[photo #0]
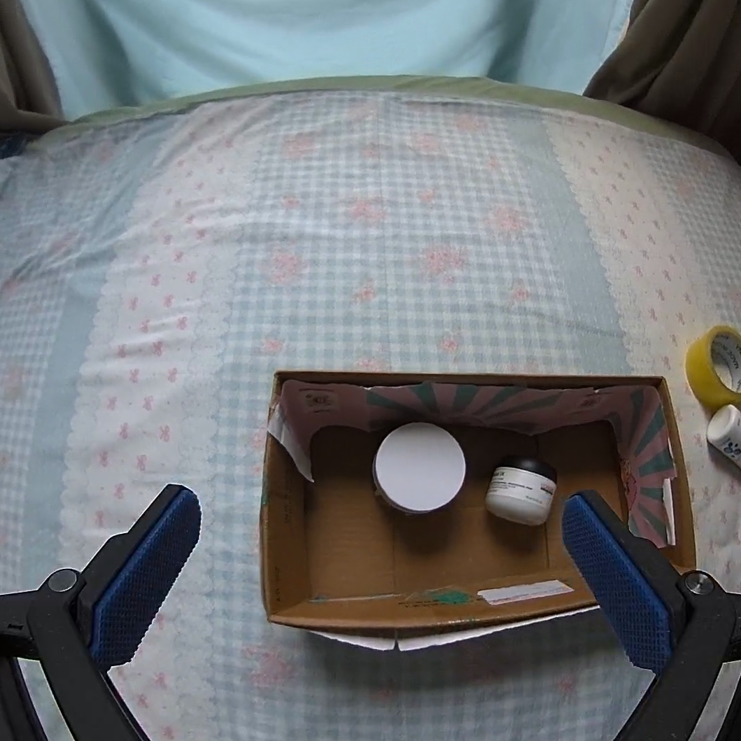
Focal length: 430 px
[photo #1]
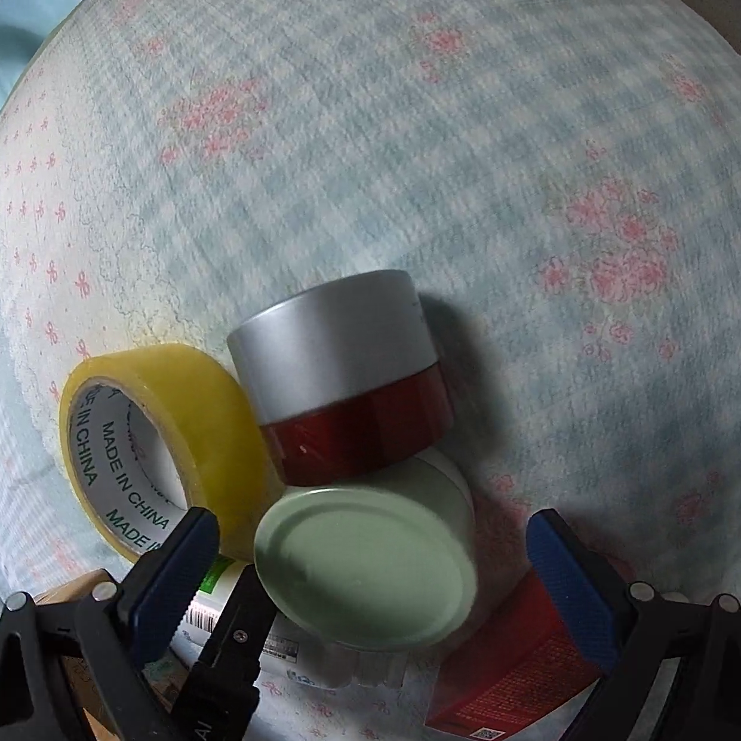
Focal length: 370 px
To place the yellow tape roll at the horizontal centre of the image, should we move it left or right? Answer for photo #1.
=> right
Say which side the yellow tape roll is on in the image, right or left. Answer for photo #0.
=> right
